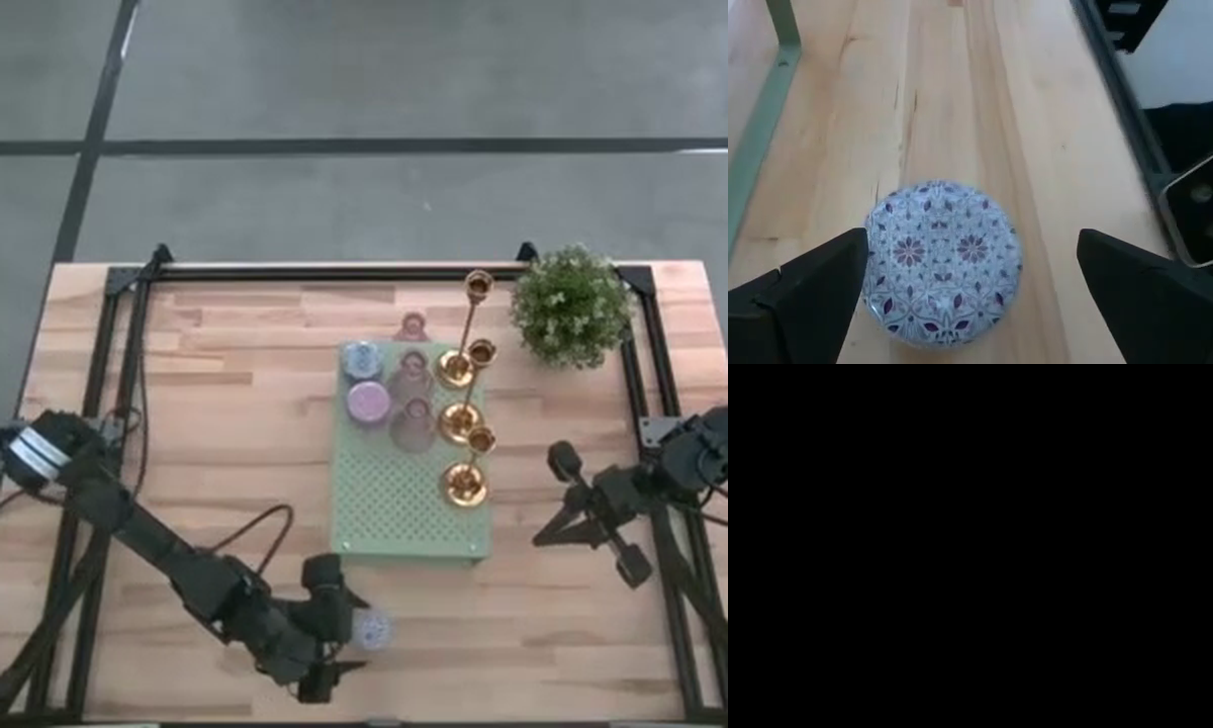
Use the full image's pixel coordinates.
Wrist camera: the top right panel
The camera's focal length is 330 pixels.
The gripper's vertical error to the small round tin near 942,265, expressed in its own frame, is 0.9 centimeters down.
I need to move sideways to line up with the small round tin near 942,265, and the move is 1.1 centimeters left.
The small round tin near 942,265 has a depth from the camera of 11.3 centimeters.
